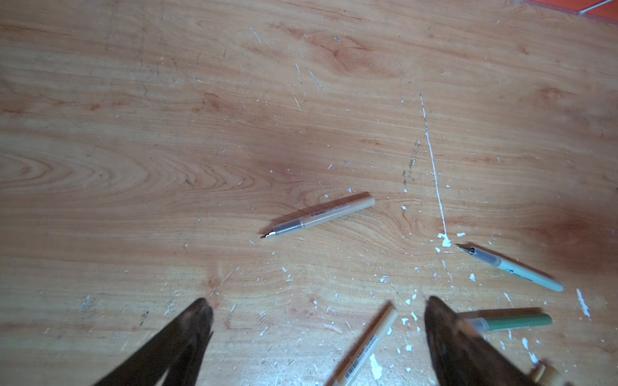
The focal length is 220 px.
Operator: How far do the arm's fingertips sit from the beige pen at (351, 370)? Measure in metres.
Robot: 0.148m
